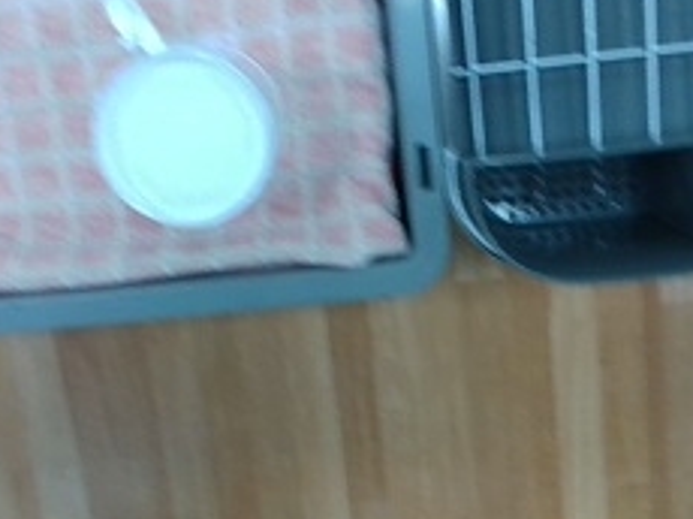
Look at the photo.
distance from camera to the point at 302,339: 55.2 cm
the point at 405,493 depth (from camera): 57.6 cm
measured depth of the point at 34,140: 43.3 cm
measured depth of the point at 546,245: 46.1 cm
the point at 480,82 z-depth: 47.9 cm
